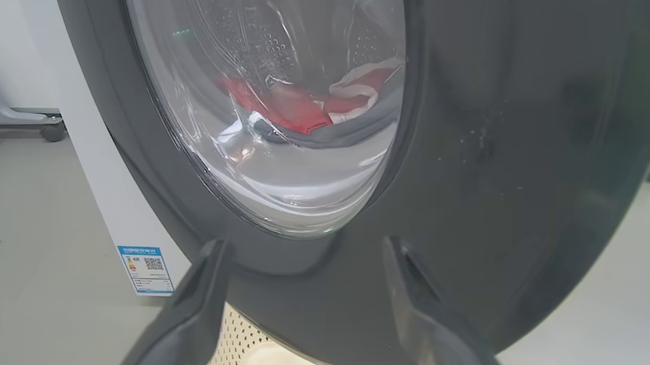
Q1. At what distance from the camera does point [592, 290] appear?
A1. Roughly 66.0 centimeters.

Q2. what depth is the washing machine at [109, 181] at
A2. 45.6 centimeters.

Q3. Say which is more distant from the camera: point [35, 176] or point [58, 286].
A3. Point [35, 176] is deeper.

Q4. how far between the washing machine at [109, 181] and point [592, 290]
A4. Roughly 75.9 centimeters.

